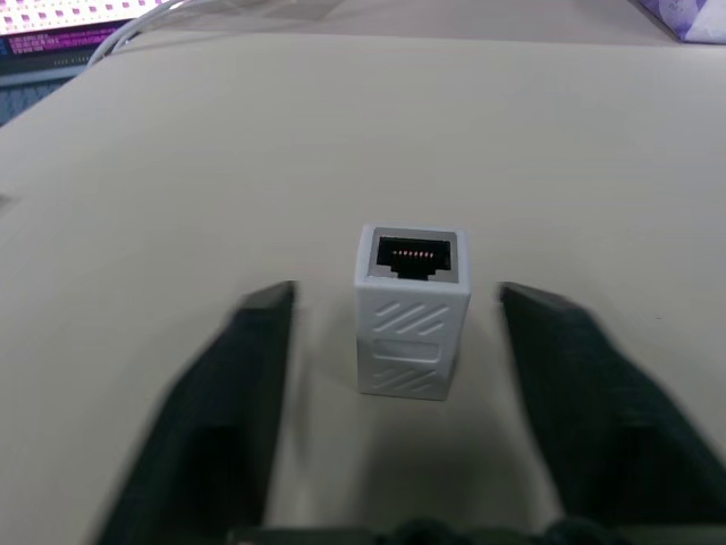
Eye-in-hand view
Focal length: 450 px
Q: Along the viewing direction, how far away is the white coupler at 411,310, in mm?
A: 89
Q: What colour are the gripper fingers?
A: The gripper fingers are black.
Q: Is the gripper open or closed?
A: It is open.
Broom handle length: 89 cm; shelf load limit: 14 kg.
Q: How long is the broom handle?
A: The broom handle is 89 cm long.
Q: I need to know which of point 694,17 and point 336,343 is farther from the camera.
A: point 694,17
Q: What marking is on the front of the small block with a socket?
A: Raised diagonal ridges.
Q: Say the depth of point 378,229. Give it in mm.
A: 98
